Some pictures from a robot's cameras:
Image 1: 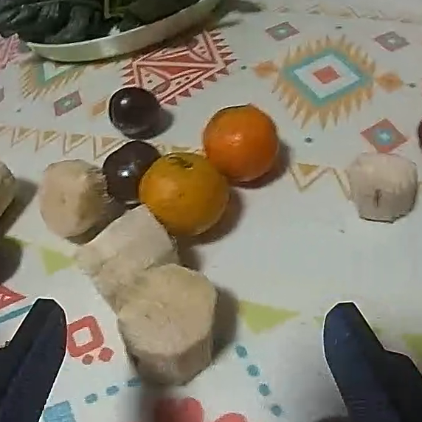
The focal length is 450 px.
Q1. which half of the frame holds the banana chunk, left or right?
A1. Right

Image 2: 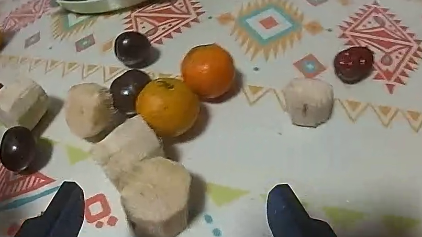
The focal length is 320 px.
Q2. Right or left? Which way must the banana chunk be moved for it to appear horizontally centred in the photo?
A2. Left

